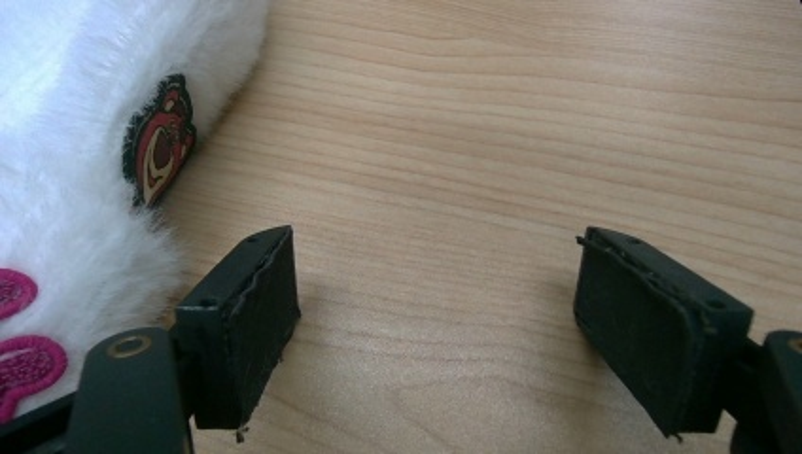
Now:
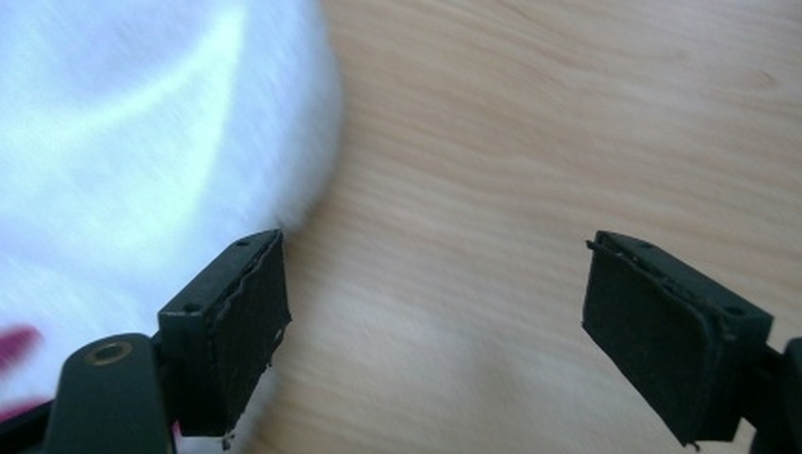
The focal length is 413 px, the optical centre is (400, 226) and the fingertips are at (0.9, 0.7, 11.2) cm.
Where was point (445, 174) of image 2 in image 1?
[389, 62]
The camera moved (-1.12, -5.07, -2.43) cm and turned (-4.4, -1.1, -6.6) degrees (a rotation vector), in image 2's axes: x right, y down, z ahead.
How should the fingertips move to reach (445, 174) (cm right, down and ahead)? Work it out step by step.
Match in image 1: (389, 62)
Lens distortion: small
Without the rotation = (389, 62) rotated by (4.4, 1.1, 6.6) degrees = (418, 24)
Disparity in y = 24 - 174 = -150 px
Pixels from centre = 24 - 226 = -202 px
Depth = (focal length * move down - pixels from centre * move ahead) / disparity = (413 * (-5.07) - (-202) * (-2.43)) / (-150) = (-2093.91 - 490.86) / (-150) = -2584.77 / (-150) = 17.2 cm
Right of the camera = (x - centre x) * depth / focal length = (445 - 400) * 17.2 / 413 = 1.9 cm
Down from the camera = (y - centre y) * depth / focal length = (174 - 226) * 17.2 / 413 = -2.2 cm
From the fingertips = (right, down, depth) - fingertips = (1.9, -2.2, 17.2) - (0.9, 0.7, 11.2) = (1.0, -2.9, 6.0) cm
If I closed now, would that point be between the fingertips? no
